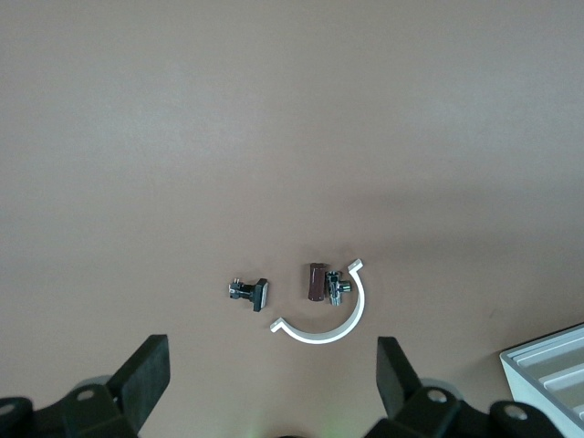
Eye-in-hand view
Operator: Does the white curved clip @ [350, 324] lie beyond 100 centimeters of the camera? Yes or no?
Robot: no
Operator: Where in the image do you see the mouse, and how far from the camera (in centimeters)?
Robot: not in frame
